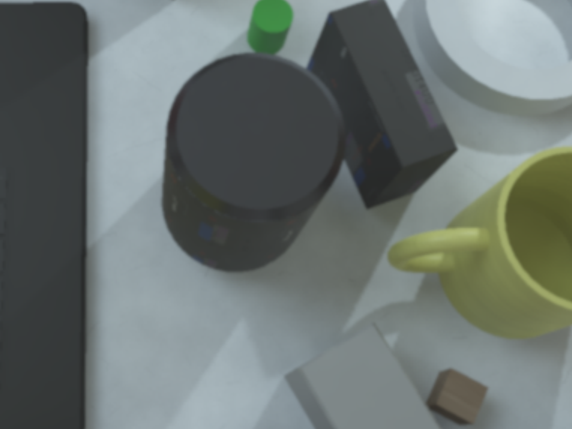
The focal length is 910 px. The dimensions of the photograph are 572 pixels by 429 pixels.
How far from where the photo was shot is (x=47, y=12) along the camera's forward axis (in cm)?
47.4

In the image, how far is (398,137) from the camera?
1.380ft

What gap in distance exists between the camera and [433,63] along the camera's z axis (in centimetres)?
50.6

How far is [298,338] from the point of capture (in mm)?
461

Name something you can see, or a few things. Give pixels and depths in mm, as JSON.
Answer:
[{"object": "box", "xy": [380, 102], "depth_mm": 424}, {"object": "cylinder", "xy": [269, 24], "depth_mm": 473}, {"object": "can", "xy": [248, 159], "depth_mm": 365}]

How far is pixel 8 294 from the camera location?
0.432 metres

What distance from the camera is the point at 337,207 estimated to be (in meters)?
0.482
